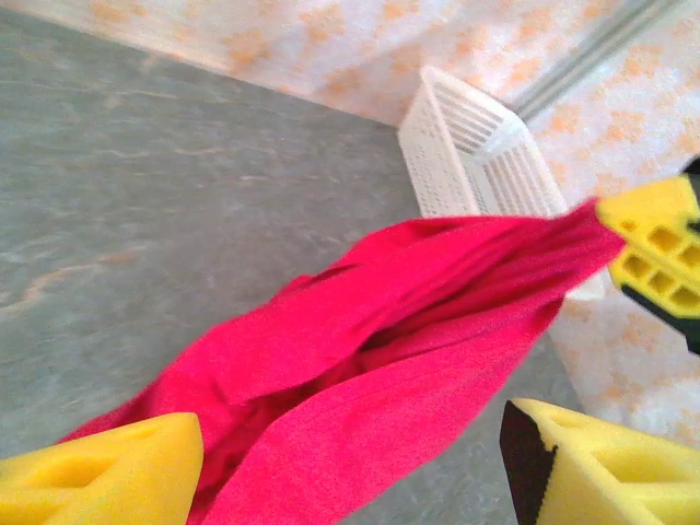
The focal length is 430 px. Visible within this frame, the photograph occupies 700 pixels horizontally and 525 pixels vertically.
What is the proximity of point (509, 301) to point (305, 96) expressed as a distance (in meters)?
0.455

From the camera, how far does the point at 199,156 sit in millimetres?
428

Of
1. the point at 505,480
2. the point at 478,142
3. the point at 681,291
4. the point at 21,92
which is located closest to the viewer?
the point at 681,291

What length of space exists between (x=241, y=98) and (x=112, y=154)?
18.4 cm

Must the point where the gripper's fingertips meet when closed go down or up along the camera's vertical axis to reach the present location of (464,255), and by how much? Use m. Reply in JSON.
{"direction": "up", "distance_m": 0.039}

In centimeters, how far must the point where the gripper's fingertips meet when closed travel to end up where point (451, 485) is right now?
38.7

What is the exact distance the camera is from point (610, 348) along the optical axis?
0.655 metres

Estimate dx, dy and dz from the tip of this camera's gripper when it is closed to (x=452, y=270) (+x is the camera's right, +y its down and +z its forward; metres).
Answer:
(0.057, -0.031, 0.139)

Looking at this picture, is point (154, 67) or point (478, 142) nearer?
point (154, 67)

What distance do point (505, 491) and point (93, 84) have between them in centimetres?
58.1

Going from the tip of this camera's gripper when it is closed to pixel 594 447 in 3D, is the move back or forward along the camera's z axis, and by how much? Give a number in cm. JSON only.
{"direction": "back", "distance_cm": 2.4}

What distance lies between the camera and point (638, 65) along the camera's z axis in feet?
2.058

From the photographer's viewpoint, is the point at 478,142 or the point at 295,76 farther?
the point at 478,142

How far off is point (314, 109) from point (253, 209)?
216mm

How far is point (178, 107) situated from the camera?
442 millimetres

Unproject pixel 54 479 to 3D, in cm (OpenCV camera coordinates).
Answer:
(-4.8, 3.5, 7.0)

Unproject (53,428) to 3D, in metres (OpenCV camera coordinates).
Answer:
(-0.180, 0.102, 0.263)

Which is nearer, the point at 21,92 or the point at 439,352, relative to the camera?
the point at 439,352

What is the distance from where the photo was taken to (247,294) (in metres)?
0.387

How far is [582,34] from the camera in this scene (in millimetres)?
645

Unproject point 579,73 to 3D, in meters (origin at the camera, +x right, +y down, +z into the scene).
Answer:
(0.374, -0.303, 0.680)

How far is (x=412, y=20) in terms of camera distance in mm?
531

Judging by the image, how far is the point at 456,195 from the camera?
0.515 metres

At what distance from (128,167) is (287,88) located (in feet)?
0.853

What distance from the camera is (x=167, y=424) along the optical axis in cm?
8.2

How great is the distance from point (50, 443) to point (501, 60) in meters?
0.704

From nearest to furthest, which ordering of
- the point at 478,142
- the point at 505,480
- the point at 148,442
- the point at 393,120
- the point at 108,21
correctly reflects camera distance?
the point at 148,442, the point at 108,21, the point at 505,480, the point at 393,120, the point at 478,142
